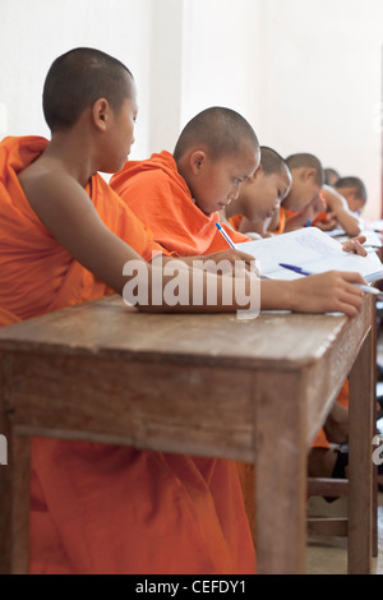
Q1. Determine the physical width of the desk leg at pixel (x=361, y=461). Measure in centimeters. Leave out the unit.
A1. 5.7

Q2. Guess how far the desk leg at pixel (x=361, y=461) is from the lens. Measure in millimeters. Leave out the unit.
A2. 2540

